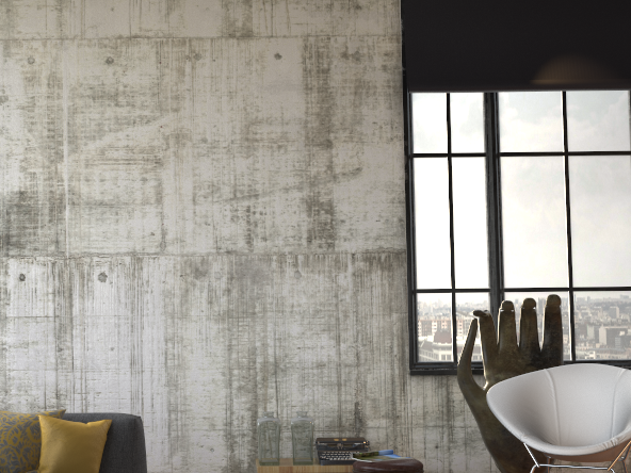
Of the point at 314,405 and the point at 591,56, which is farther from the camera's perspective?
the point at 591,56

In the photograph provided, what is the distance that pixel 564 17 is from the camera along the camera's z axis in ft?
24.5

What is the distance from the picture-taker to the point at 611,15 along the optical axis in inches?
295

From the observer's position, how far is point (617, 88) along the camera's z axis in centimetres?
733

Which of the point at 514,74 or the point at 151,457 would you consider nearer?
the point at 151,457

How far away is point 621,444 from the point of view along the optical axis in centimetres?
543

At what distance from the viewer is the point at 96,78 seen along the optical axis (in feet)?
23.3

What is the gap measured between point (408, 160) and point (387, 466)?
2.66 meters

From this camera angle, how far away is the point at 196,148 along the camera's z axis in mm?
7108

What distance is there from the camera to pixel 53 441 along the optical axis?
4202 millimetres

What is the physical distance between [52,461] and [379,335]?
3361mm

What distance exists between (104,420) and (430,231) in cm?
356

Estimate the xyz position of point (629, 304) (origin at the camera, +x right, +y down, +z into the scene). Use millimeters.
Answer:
(2357, 518, 7373)

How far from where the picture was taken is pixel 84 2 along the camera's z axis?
7.17 m

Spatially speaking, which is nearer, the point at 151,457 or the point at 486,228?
the point at 151,457

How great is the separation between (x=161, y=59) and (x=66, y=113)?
0.83 metres

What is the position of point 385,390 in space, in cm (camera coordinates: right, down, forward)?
(51, 114, 702)

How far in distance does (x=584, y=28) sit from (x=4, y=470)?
5.46 metres

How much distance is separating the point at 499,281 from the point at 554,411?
152 cm

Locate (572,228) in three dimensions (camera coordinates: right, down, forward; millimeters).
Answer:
(1942, -54, 7401)

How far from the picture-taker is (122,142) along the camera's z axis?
7.06 m
